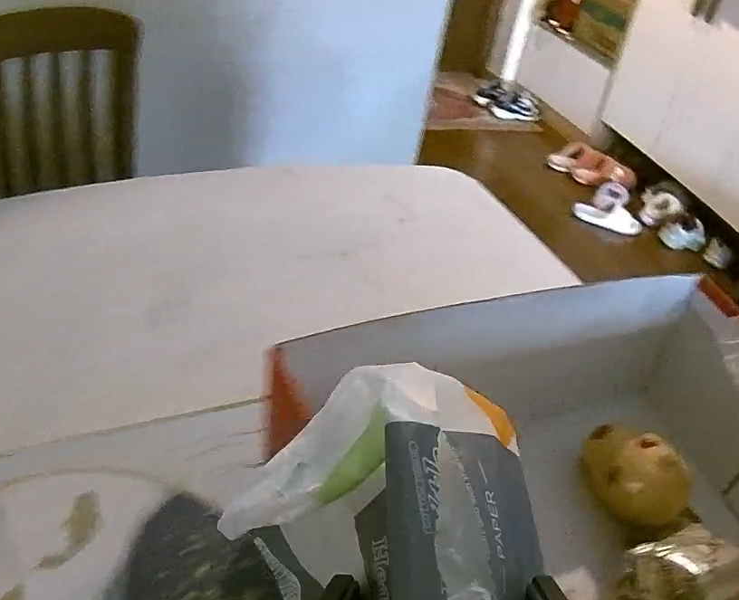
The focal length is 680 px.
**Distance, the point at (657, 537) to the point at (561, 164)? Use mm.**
2342 millimeters

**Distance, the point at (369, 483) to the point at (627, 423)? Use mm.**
345 millimeters

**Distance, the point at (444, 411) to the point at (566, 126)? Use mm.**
2865 millimeters

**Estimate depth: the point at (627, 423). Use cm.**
42.6 centimeters

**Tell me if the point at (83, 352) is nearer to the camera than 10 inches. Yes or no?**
no

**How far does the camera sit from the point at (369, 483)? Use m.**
0.131 meters

